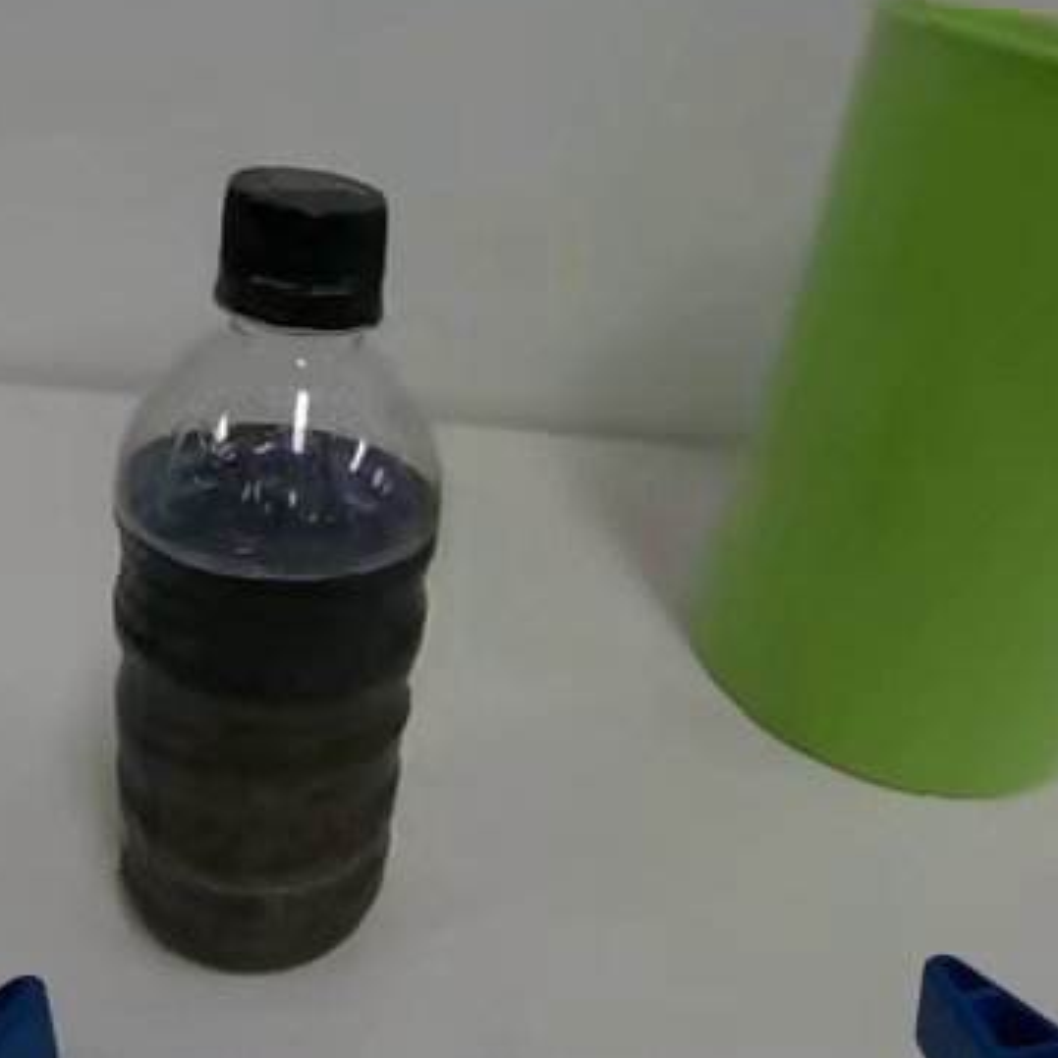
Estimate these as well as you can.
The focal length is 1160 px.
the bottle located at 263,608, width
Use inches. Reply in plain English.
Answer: In reality, the bottle located at 263,608 is 2.6 inches wide.
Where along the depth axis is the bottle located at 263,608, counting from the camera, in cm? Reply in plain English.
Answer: The range from the camera to the bottle located at 263,608 is 23.0 centimeters.
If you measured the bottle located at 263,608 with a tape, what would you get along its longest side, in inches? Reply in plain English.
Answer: In real life, the bottle located at 263,608 is about 7.4 inches long.
